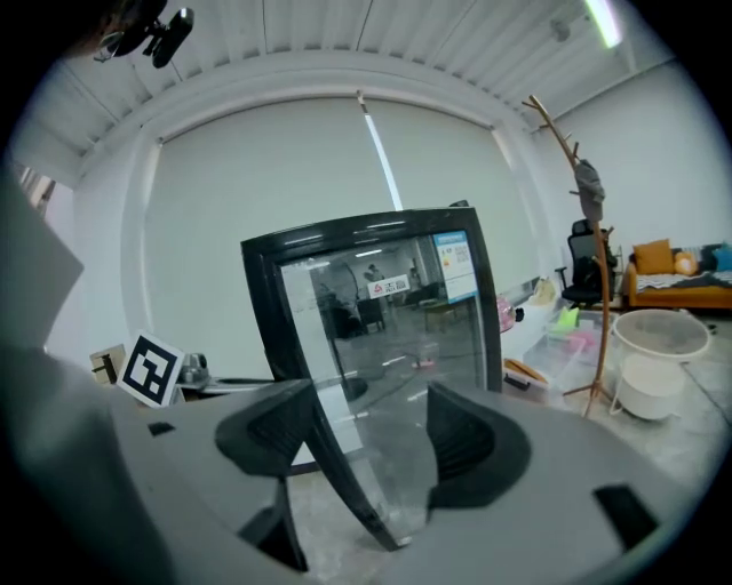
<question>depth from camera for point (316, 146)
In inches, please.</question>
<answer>36.0 in</answer>
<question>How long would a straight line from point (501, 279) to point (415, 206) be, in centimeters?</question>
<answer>103.4 cm</answer>
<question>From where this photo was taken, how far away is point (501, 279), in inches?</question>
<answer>52.8 in</answer>
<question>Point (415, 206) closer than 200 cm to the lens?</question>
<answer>yes</answer>
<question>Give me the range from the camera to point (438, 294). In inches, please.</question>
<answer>10.0 in</answer>
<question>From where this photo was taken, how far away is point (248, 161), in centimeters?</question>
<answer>80.5 cm</answer>
